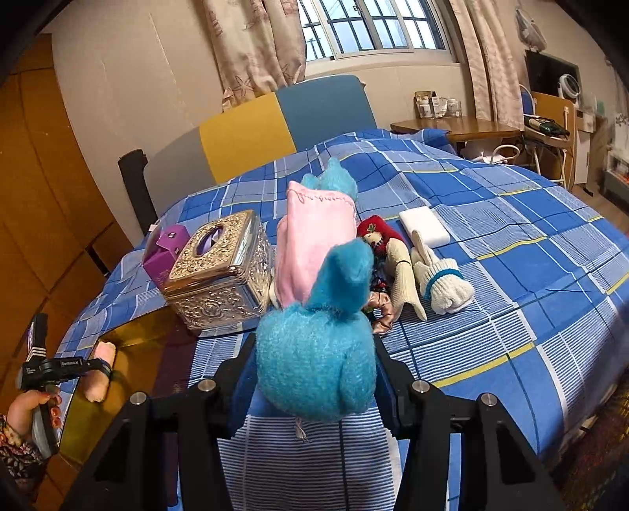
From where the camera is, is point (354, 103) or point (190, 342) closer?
point (190, 342)

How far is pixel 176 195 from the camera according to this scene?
978 mm

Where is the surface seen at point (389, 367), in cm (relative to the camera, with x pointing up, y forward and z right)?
(-3.5, 8.5, 2.9)

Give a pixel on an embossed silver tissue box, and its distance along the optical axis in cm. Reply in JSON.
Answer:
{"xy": [220, 279], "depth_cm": 25.3}

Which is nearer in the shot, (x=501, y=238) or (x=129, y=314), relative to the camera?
(x=501, y=238)

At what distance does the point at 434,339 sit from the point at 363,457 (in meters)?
0.14

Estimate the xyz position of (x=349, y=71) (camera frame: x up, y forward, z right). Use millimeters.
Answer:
(1099, 952, 200)

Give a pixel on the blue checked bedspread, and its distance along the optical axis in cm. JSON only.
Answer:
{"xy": [511, 275], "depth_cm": 23.9}

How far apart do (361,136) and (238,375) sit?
100.2 centimetres

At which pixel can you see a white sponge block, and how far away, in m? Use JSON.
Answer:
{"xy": [425, 228], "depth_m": 0.343}

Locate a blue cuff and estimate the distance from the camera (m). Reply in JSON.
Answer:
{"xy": [430, 282], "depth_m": 0.233}

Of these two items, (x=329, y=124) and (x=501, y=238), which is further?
(x=329, y=124)

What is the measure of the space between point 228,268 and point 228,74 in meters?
1.20

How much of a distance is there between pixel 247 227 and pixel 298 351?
26.6cm

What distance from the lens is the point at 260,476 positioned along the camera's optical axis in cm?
15.6

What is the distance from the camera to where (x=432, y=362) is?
202mm

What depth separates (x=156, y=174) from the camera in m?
0.94

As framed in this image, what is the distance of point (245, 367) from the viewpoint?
0.09 m

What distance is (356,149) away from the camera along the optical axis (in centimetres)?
64.2

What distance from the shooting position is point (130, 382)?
28.7 centimetres

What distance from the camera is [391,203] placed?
0.46 meters

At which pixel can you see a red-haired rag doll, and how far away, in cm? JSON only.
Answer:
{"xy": [377, 240], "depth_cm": 34.8}
